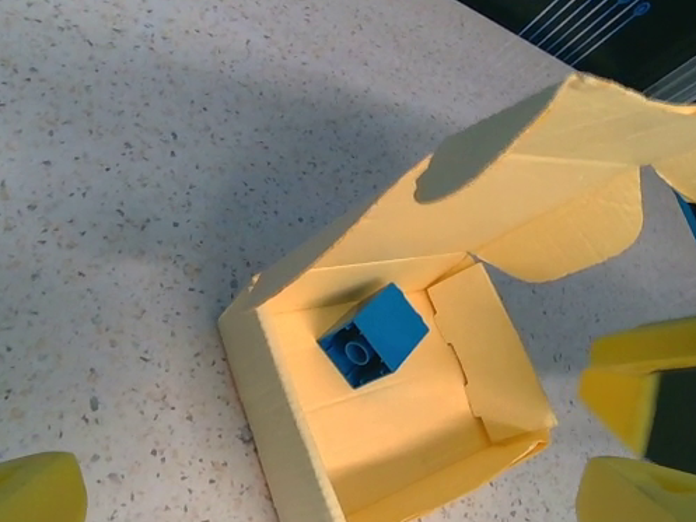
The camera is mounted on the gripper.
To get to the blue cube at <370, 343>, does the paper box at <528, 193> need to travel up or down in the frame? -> down
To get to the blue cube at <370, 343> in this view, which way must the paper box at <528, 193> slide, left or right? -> left
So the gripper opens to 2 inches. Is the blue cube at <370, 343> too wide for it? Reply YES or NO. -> NO
